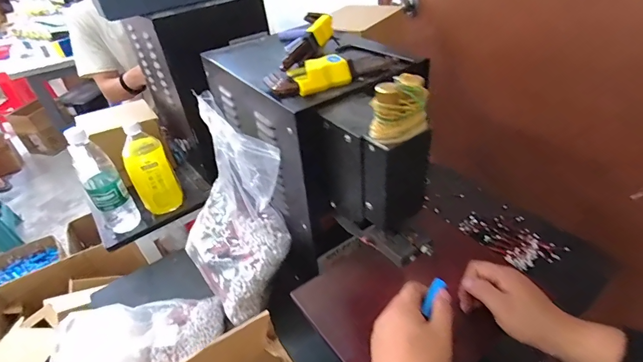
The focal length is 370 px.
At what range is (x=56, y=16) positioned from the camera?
2086 mm

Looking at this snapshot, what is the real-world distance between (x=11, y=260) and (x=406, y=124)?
71.22 inches

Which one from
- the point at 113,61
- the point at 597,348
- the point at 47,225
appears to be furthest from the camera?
the point at 47,225

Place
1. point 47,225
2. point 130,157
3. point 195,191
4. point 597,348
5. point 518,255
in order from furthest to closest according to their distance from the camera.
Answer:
point 47,225
point 195,191
point 130,157
point 518,255
point 597,348

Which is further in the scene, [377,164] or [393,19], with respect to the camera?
[393,19]

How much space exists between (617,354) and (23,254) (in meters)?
1.936

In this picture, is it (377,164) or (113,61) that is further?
(113,61)

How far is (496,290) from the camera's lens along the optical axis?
0.421 metres

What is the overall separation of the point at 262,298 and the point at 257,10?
0.611 m

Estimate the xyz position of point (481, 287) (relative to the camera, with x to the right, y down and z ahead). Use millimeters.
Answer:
(187, 124, 430)

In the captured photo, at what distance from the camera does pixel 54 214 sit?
2108mm

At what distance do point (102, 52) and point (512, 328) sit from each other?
58.35 inches

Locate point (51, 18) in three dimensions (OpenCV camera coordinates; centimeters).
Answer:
(-151.8, -91.5, 207.0)

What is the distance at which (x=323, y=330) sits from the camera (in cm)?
47.4

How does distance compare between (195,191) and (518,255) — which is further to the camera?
(195,191)

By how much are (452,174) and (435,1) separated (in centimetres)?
52.2

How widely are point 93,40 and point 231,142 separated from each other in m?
1.080

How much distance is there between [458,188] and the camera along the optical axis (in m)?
0.862

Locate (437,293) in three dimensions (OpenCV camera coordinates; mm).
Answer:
(133, 129, 422)

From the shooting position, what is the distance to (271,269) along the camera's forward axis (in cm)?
59.7

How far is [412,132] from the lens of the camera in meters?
0.377

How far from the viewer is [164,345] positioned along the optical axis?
0.562 metres

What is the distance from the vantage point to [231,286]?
593mm
